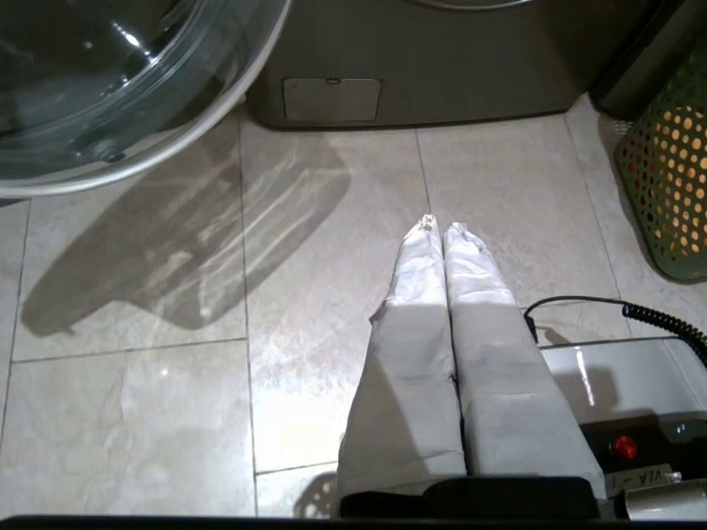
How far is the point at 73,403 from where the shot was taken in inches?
27.42

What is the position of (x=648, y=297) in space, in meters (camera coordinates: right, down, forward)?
(0.532, 0.058, 0.814)

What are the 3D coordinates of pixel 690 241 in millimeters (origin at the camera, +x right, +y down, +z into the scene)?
(547, -38, 725)

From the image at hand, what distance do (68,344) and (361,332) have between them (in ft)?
1.389

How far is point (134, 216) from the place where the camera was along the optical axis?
31.26 inches

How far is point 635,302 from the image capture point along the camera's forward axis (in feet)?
2.647

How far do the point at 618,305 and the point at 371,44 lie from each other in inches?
23.60

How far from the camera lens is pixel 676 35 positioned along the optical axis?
29.43 inches

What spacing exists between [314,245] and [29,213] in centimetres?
43.9

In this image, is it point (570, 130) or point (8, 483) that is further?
point (570, 130)

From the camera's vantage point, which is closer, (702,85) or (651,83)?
(702,85)

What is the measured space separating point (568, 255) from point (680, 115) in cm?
28.2

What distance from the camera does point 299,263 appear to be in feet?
2.587

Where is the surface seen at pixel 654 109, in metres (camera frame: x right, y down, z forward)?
(0.515, -0.267, 0.771)

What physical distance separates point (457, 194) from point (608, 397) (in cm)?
45.7

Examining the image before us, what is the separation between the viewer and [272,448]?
69.3 cm

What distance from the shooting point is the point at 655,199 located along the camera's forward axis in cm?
79.0

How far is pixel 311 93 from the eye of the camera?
774mm

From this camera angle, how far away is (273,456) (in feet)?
2.264

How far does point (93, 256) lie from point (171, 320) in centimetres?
15.8

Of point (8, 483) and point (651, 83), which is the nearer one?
point (8, 483)
